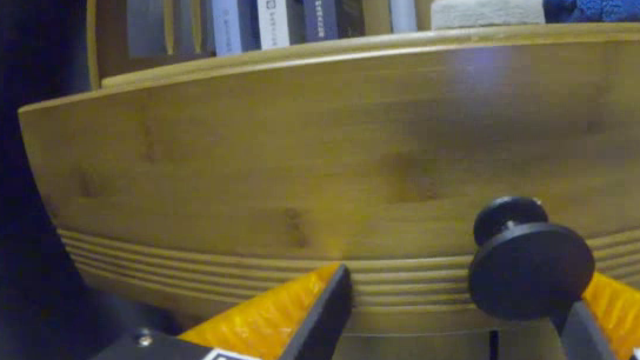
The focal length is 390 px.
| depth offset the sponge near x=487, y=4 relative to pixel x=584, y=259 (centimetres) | 9 |
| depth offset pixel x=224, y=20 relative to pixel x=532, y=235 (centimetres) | 29 |
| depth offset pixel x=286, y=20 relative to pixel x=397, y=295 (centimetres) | 23 |
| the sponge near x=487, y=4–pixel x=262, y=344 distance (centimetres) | 22 |
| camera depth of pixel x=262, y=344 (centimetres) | 11 |
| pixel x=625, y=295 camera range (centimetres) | 10 |
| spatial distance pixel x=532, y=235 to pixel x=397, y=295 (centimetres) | 8 |
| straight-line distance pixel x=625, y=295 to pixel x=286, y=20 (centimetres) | 41 |
